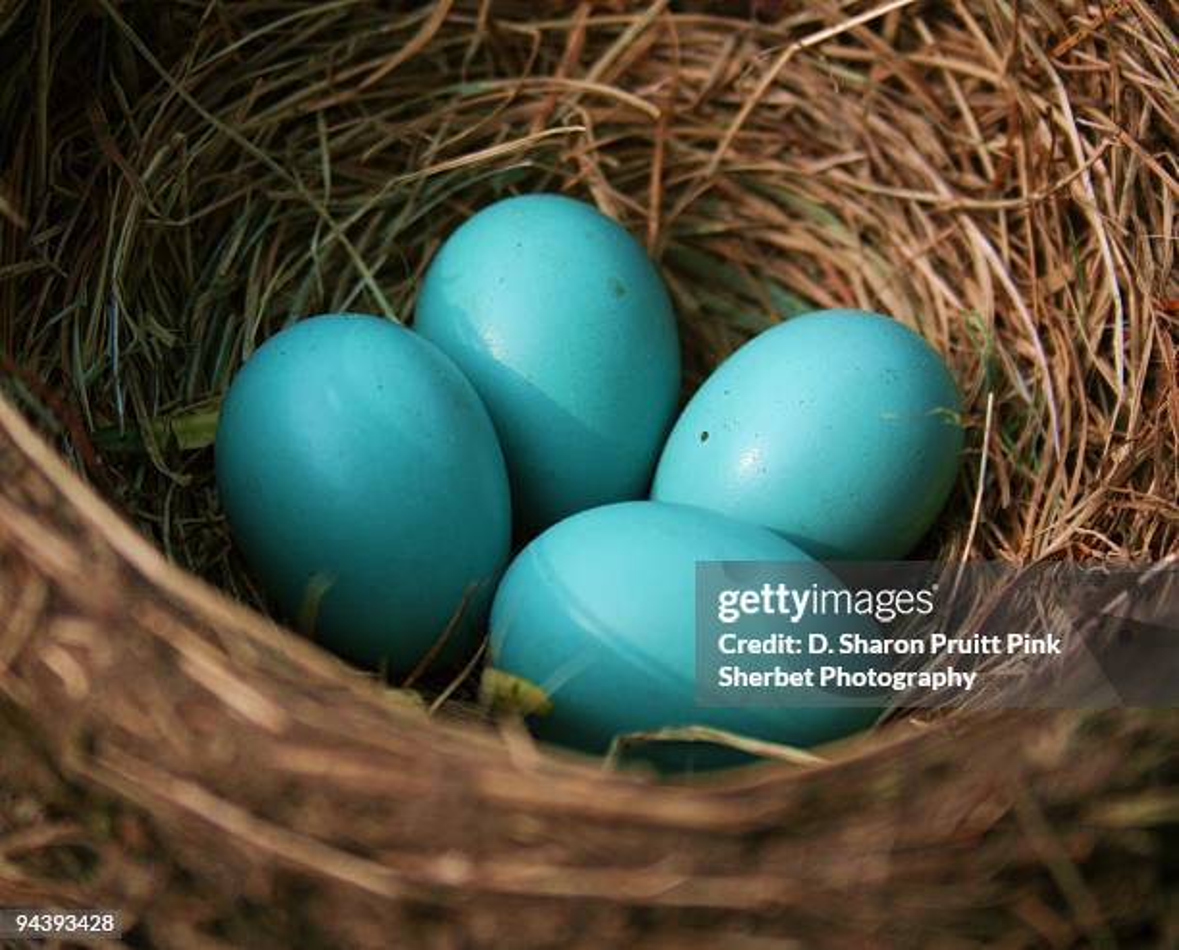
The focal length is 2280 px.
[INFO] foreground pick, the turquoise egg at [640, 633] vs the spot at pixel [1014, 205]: the turquoise egg at [640, 633]
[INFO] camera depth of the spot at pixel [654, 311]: 18.0 cm
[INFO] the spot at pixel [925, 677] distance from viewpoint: 16.8 cm
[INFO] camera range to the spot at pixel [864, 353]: 17.2 cm
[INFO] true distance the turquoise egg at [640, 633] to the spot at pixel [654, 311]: 3.6 cm
